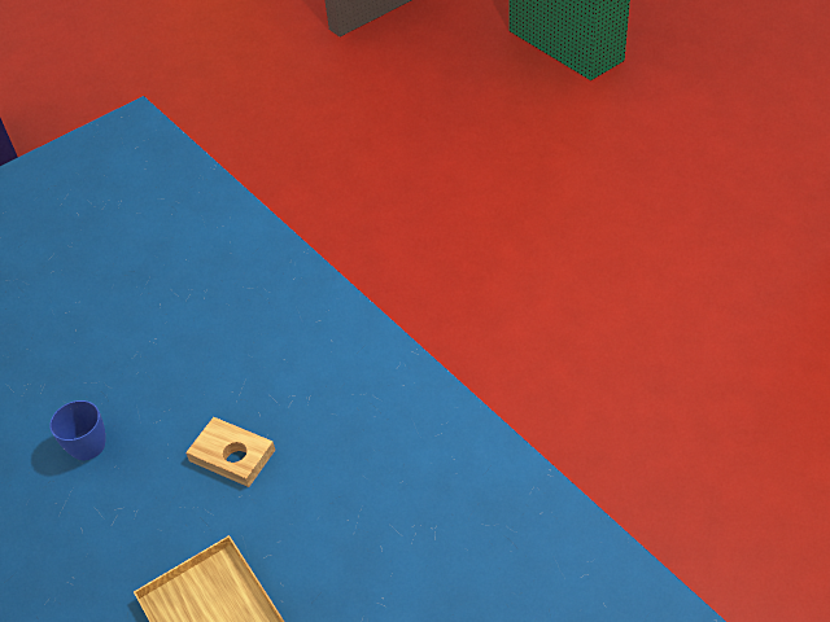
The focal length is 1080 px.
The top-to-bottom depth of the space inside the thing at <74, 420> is 4.5 centimeters.
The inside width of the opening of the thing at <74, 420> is 5.0 centimeters.
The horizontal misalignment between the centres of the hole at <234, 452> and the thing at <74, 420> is 17.1 centimeters.
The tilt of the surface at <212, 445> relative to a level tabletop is 0°.
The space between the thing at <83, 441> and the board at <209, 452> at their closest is 9.4 centimeters.
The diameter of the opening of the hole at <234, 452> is 2.6 centimeters.
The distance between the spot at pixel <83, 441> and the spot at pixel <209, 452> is 13.2 centimeters.
